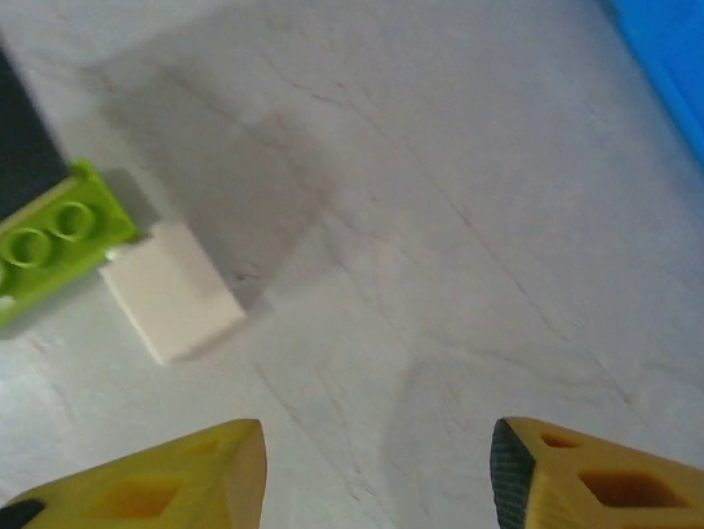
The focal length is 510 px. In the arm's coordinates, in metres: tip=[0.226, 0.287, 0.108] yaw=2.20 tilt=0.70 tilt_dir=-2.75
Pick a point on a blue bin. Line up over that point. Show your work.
Blue bin: at (702, 7)
Where the gripper would land: (328, 408)
Gap right in the image ~ 0.123 m
Gap up in the image ~ 0.135 m
Image right, in the arm's axes = (cos(yaw), sin(yaw)) = (cos(2.20), sin(2.20)) = (-0.589, 0.808)
Image up, in the arm's axes = (-sin(yaw), cos(yaw)) = (-0.808, -0.589)
Move = gap right * image right + gap up * image up = 0.123 * (-0.589, 0.808) + 0.135 * (-0.808, -0.589) = (-0.182, 0.020) m
Target = tip + move = (0.226, 0.287) + (-0.182, 0.020) = (0.044, 0.307) m
Length of the move = sqrt((-0.182)**2 + 0.020**2) = 0.183 m
Already lined up (within 0.02 m)? 0.183 >= 0.02, so no
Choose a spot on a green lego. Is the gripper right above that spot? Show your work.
Green lego: at (63, 233)
Where the gripper would land: (328, 408)
Gap right in the image ~ -0.092 m
Gap up in the image ~ 0.059 m
Image right, in the arm's axes = (cos(yaw), sin(yaw)) = (cos(2.20), sin(2.20)) = (-0.589, 0.808)
Image up, in the arm's axes = (-sin(yaw), cos(yaw)) = (-0.808, -0.589)
Move = gap right * image right + gap up * image up = -0.092 * (-0.589, 0.808) + 0.059 * (-0.808, -0.589) = (0.007, -0.109) m
Target = tip + move = (0.226, 0.287) + (0.007, -0.109) = (0.233, 0.178) m
Length of the move = sqrt(0.007**2 + (-0.109)**2) = 0.109 m
Lined up (within 0.02 m)? 0.109 >= 0.02, so no
